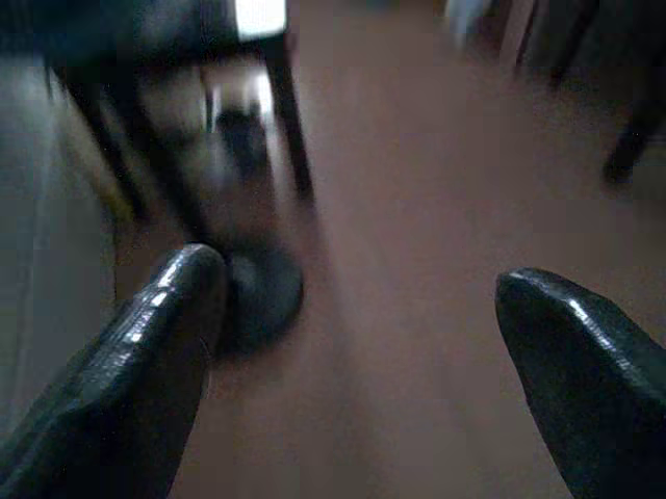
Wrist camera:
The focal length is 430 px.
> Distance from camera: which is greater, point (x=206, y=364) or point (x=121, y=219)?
point (x=121, y=219)
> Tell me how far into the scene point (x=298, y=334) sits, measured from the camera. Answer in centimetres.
82.3 centimeters
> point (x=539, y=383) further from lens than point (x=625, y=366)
yes
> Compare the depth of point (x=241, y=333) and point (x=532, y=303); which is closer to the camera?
point (x=532, y=303)
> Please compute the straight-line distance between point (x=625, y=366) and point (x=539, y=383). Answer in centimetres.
2.4 centimeters
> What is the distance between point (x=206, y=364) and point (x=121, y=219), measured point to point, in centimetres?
100.0 centimeters
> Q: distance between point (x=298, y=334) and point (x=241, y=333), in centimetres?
10.7 centimeters
